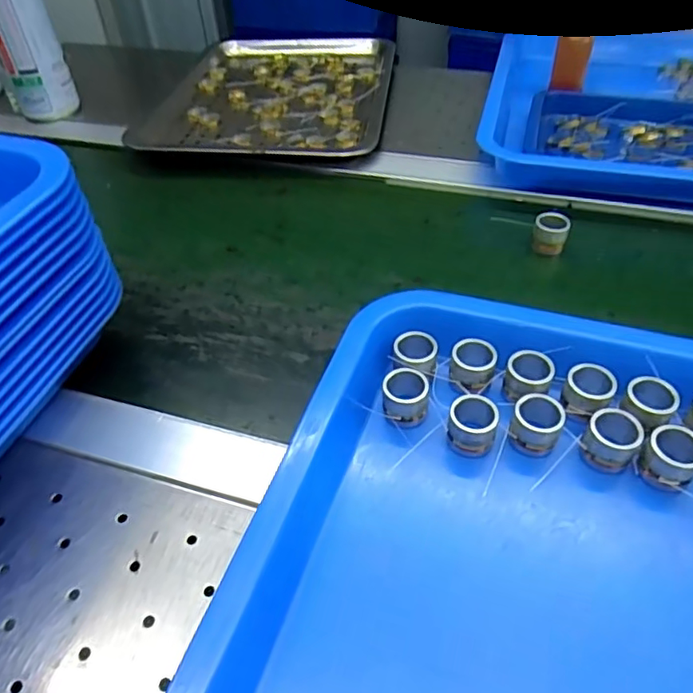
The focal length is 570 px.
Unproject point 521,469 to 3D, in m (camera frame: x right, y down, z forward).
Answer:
(0.090, 0.063, 0.295)

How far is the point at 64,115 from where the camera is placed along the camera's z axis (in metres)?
0.63

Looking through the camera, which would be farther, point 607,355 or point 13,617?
point 607,355

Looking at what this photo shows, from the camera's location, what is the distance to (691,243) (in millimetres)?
440

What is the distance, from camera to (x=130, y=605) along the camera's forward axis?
261 millimetres

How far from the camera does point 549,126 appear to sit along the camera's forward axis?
1.878 feet

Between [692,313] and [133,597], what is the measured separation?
1.269 ft

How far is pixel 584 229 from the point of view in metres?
0.46

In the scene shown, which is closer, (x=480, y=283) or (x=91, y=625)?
(x=91, y=625)

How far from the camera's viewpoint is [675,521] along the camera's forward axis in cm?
27.7

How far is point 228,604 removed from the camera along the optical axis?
22.5cm

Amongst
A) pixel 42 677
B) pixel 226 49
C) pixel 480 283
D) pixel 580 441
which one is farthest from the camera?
pixel 226 49

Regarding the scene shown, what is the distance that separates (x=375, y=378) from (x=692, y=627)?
0.597 ft

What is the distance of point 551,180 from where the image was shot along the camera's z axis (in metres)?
0.50

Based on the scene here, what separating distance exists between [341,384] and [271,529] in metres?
0.09

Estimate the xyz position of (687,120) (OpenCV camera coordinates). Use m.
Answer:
(0.325, -0.216, 0.545)

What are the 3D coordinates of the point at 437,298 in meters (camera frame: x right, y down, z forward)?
(0.055, -0.029, 0.343)

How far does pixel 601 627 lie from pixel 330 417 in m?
0.15

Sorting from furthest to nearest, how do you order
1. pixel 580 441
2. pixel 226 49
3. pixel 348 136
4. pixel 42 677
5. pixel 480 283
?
pixel 226 49 → pixel 348 136 → pixel 480 283 → pixel 580 441 → pixel 42 677

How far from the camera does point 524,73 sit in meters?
0.66

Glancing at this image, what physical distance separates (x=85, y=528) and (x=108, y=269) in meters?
0.15

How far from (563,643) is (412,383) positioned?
0.14 meters

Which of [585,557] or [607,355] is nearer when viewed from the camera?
[585,557]
